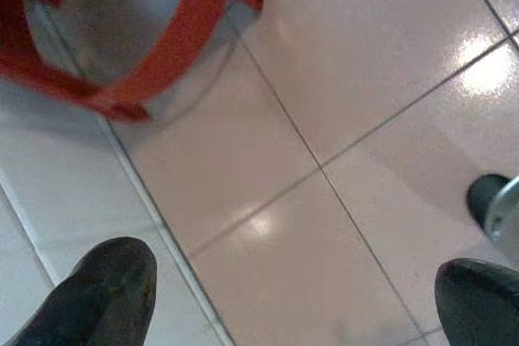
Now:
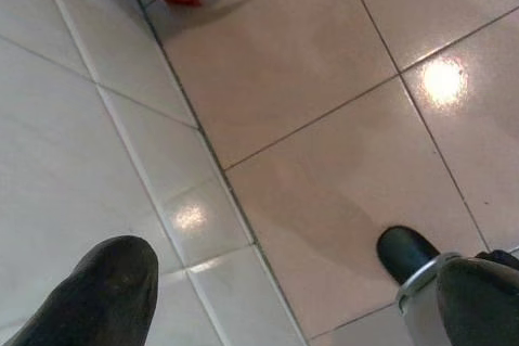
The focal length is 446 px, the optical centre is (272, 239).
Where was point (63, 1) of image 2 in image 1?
[10, 177]
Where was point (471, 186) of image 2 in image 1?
[397, 270]
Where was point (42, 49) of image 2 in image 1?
out of view
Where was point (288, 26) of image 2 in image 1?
[225, 131]
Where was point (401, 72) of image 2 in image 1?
[325, 166]
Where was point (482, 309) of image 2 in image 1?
on the gripper
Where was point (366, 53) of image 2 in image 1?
[293, 151]
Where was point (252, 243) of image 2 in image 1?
[214, 323]
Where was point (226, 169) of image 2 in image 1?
[189, 258]
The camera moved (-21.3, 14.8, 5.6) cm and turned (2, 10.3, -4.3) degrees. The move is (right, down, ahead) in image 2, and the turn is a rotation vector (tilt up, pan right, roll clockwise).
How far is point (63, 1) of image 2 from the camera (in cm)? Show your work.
Match in image 1: (10, 177)
Lens distortion: small
Corrected for the turn = (10, 177) rotated by (-2, -10.3, 4.3) degrees = (-104, 160)
Shift in x = -104 - 63 = -167 px
Pixels from centre = -104 - 272 = -376 px
Depth = (focal length * move right - pixels from centre * move ahead) / shift = (446 * (-21.3) - (-376) * 5.6) / (-167) = (-9499.8 - (-2105.6)) / (-167) = -7394.2 / (-167) = 44.3 cm
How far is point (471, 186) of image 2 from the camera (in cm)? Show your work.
Match in image 1: (397, 270)
Lens distortion: small
Corrected for the turn = (397, 270) rotated by (-2, -10.3, 4.3) degrees = (311, 291)
Shift in x = 311 - 471 = -160 px
Pixels from centre = 311 - 272 = 39 px
Depth = (focal length * move right - pixels from centre * move ahead) / shift = (446 * (-21.3) - 39 * 5.6) / (-160) = (-9499.8 - 218.4) / (-160) = -9718.2 / (-160) = 60.7 cm
